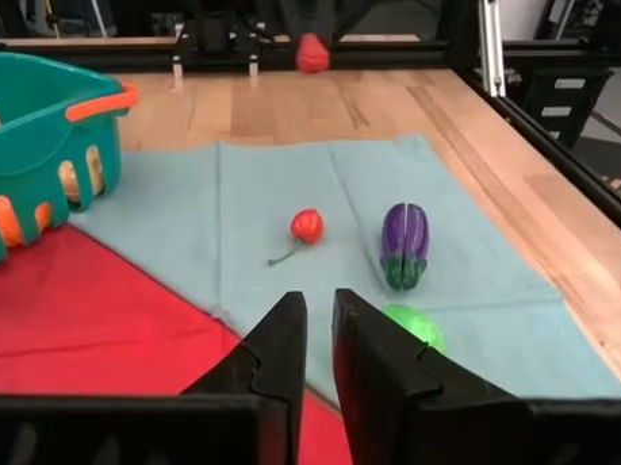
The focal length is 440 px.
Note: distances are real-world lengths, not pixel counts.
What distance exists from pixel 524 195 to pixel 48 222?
40.1 cm

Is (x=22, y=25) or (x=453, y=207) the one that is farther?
(x=22, y=25)

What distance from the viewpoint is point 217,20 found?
598mm

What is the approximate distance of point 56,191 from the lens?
0.303 metres

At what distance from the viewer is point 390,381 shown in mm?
65

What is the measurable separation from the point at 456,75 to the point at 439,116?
160mm

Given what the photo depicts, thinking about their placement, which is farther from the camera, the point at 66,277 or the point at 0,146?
the point at 66,277

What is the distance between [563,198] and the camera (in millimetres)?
412

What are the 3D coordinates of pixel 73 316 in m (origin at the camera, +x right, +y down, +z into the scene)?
(-0.147, 0.053, 0.260)

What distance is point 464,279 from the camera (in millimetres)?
315

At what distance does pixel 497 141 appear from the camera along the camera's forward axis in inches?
19.47

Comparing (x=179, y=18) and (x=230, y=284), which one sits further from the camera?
(x=179, y=18)

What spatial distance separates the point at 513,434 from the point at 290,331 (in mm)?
47

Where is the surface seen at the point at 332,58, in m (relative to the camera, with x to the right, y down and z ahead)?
(0.030, -0.251, 0.639)

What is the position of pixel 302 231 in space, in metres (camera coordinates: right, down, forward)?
(-0.007, 0.000, 0.326)

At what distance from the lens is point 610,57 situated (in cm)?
68.0

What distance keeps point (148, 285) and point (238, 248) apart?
0.072m

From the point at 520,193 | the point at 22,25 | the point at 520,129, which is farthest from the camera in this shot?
the point at 22,25

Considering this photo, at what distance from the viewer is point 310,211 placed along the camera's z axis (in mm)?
332

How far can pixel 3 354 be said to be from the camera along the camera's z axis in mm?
235

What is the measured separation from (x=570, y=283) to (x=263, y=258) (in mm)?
219

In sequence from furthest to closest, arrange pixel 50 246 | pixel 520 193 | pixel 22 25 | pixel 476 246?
pixel 22 25 → pixel 520 193 → pixel 476 246 → pixel 50 246

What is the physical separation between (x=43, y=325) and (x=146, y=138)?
0.845ft
